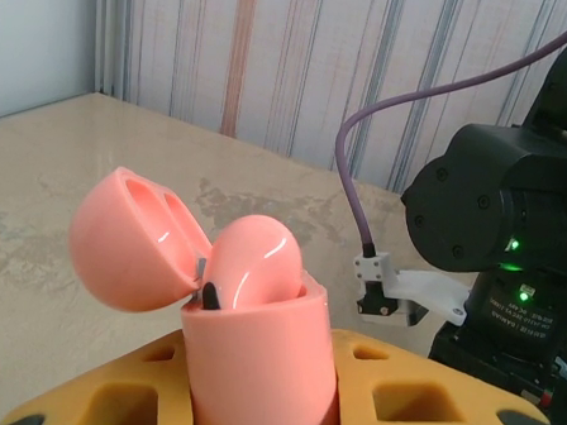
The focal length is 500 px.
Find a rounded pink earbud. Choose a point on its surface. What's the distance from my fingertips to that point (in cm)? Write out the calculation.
Where the fingertips would meet: at (266, 353), depth ~ 9.4 cm
Rounded pink earbud: at (255, 268), depth ~ 7.1 cm
Forward = object depth - fingertip depth = 7.1 - 9.4 = -2.3 cm
Right of the fingertips ~ -0.2 cm
Down from the fingertips ~ -2.1 cm
Total distance = sqrt(forward**2 + right**2 + down**2) = sqrt((-2.3)**2 + (-0.2)**2 + (-2.1)**2) = 3.1 cm
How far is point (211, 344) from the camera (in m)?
0.06
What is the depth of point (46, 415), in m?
0.06
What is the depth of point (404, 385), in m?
0.07
